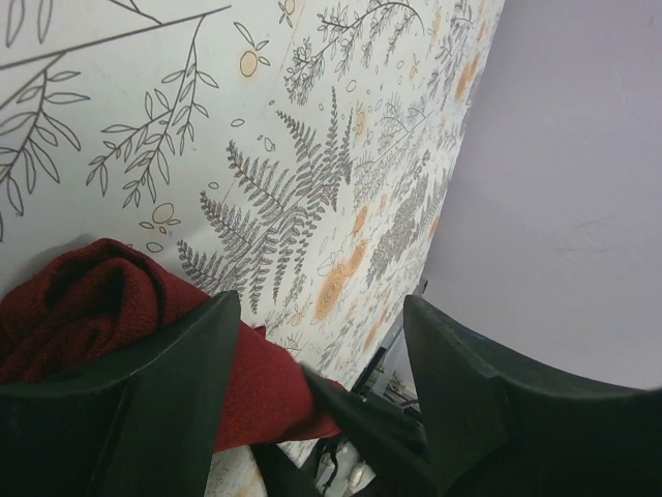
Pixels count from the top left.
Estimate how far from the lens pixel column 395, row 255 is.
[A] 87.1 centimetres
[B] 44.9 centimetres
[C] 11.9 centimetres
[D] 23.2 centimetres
B
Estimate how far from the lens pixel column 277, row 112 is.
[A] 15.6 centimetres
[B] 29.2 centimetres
A
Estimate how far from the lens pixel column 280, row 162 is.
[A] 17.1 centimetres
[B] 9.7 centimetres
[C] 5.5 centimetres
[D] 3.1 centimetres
A
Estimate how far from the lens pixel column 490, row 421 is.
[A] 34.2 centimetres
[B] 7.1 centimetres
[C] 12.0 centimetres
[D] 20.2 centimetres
B
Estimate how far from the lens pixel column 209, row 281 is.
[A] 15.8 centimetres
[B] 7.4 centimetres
A
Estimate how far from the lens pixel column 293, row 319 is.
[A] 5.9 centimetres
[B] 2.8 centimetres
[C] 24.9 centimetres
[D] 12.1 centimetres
C
